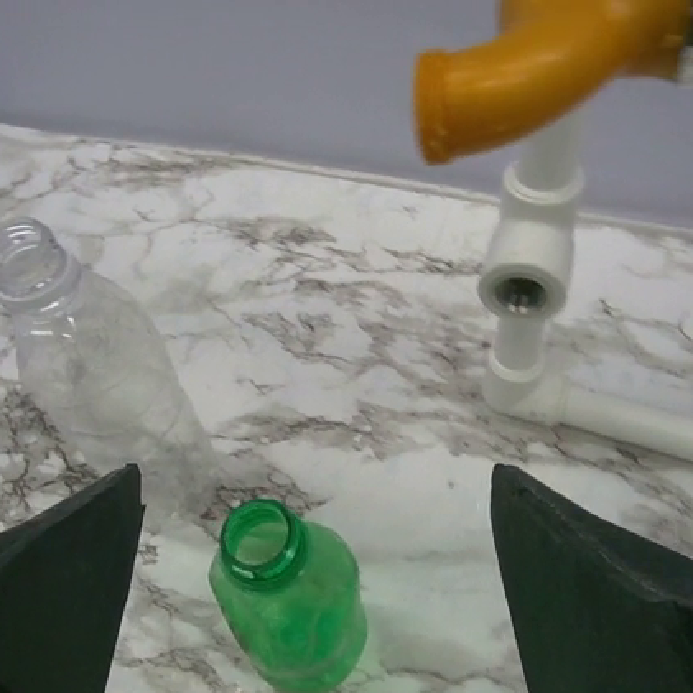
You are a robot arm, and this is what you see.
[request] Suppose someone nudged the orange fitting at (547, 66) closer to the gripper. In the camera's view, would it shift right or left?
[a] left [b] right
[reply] [a]
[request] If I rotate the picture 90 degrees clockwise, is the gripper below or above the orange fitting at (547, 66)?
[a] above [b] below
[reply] [a]
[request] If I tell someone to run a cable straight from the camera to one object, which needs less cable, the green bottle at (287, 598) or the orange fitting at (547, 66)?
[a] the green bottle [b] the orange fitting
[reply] [b]
